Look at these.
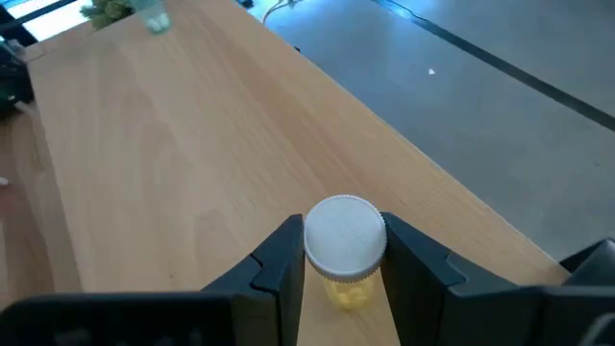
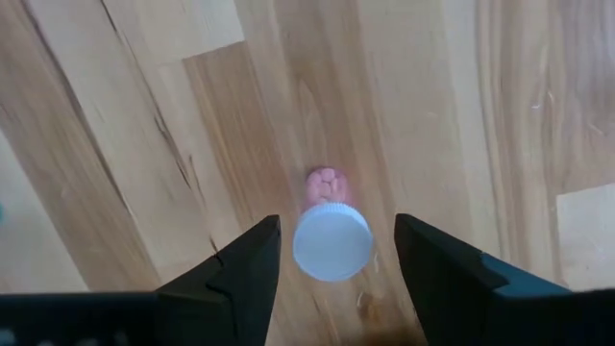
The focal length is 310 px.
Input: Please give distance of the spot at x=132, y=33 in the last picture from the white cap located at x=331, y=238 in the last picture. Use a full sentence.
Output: As the crow flies, the spot at x=132, y=33 in the last picture to the white cap located at x=331, y=238 in the last picture is 13.1 cm.
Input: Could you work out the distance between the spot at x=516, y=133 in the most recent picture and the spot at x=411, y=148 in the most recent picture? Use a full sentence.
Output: The spot at x=516, y=133 in the most recent picture and the spot at x=411, y=148 in the most recent picture are 5.2 cm apart.
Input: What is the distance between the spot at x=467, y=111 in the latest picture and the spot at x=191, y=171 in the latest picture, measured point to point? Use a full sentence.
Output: The straight-line distance between the spot at x=467, y=111 in the latest picture and the spot at x=191, y=171 in the latest picture is 14.1 cm.
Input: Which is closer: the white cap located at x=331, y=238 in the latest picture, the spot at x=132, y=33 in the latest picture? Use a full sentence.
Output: The nearer to the camera, of the white cap located at x=331, y=238 in the latest picture and the spot at x=132, y=33 in the latest picture, is the white cap located at x=331, y=238 in the latest picture.
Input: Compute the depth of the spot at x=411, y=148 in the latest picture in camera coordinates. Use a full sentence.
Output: Along the camera's viewing axis, the spot at x=411, y=148 in the latest picture is 15.6 cm out.
